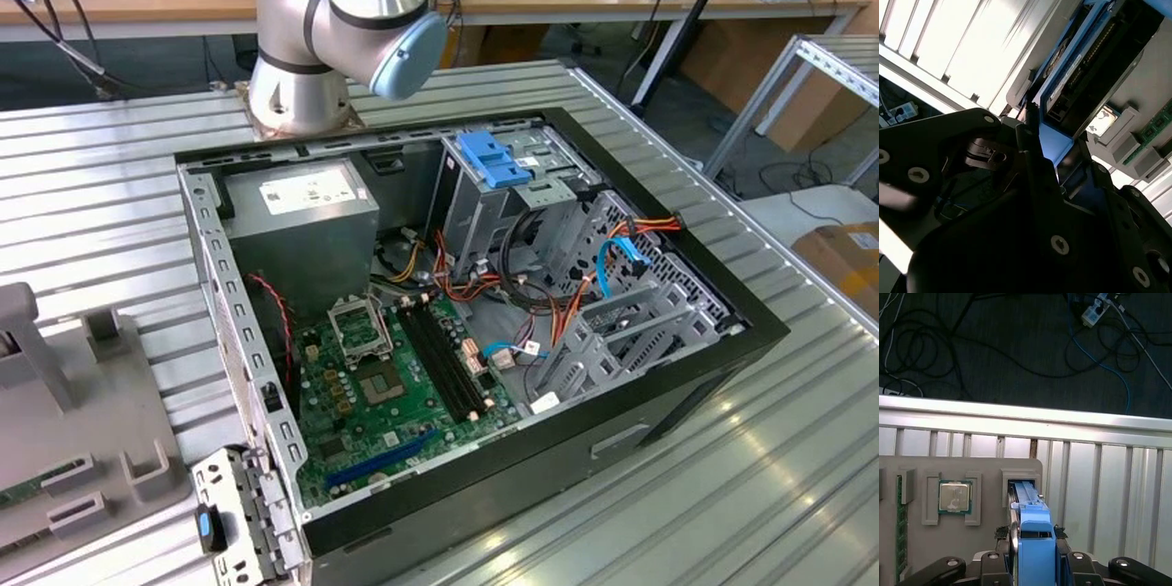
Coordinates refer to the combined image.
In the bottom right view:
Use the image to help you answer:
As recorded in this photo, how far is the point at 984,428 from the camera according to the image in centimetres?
28.4

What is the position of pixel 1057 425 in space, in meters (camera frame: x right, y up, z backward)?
(0.038, 0.016, -0.294)

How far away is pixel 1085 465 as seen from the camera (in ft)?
0.970

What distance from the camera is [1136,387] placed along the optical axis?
115.5 centimetres

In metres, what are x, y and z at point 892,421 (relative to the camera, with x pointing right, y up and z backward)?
(-0.155, 0.021, -0.273)

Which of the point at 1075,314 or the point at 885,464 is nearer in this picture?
the point at 885,464

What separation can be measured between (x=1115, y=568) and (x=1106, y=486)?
199mm

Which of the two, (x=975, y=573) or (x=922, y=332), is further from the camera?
(x=922, y=332)

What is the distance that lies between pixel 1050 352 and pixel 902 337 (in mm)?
679

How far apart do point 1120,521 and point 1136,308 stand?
1181mm

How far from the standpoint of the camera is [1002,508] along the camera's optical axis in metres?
0.274

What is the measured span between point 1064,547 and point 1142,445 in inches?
8.65

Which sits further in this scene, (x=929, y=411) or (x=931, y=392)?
(x=931, y=392)

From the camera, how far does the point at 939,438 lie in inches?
10.95

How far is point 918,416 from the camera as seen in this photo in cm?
27.7

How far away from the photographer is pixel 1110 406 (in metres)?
1.145

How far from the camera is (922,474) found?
263mm
